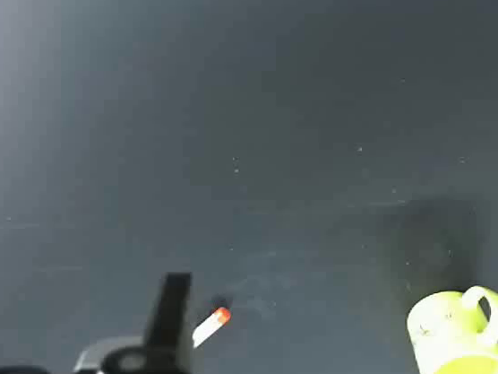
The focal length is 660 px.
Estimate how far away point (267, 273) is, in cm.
71.5
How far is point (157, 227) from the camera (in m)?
0.680
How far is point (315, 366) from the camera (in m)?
0.797
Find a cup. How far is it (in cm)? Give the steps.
Pixel: (464, 368)
Endpoints: (416, 357), (497, 344)
Apparent size = √((497 - 416)² + (357 - 344)²) = 82 px
True size ≈ 8.7 cm
Depth = focal length · true size / apparent size = 660 · 8.7 / 82 = 70.0 cm
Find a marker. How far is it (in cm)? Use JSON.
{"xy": [221, 314], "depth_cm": 72.9}
